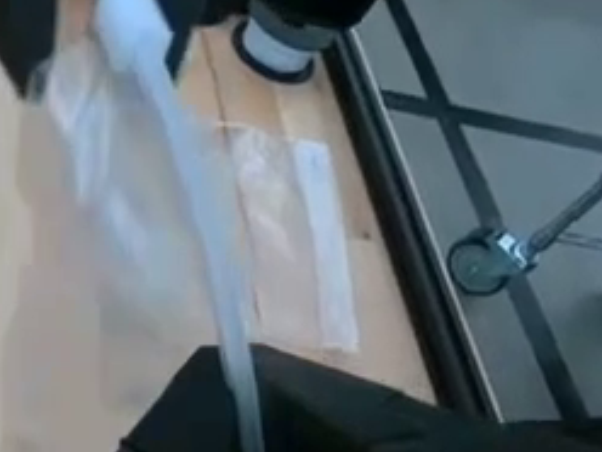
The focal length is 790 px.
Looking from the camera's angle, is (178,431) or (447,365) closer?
(178,431)

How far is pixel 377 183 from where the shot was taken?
0.541 meters

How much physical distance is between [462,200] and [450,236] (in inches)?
5.33

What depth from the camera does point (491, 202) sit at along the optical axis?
188.8cm

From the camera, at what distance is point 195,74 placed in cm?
54.2

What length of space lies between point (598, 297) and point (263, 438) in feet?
6.149

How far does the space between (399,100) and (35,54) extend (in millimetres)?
1889

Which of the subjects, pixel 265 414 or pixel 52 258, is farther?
pixel 52 258

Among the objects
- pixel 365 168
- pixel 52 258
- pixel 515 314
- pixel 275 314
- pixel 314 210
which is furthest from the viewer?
pixel 515 314

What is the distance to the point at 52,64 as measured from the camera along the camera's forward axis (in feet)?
0.494

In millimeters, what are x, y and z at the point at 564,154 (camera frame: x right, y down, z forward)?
(654, -181, 2173)

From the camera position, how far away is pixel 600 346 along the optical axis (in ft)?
5.711

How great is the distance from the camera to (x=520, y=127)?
2157 mm

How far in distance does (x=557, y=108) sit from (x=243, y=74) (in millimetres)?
1903

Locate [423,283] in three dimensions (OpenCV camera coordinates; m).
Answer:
(0.070, 0.035, 0.493)

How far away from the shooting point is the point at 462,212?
1.817 m

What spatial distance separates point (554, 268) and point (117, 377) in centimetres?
159.8

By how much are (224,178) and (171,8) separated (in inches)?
13.11

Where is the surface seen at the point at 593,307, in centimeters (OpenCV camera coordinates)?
(60.7, 17.5, 181.6)

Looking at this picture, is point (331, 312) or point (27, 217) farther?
point (331, 312)

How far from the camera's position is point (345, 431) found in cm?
6.9

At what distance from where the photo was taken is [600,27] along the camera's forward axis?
2778 millimetres

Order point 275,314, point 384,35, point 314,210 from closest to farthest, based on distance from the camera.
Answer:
1. point 275,314
2. point 314,210
3. point 384,35
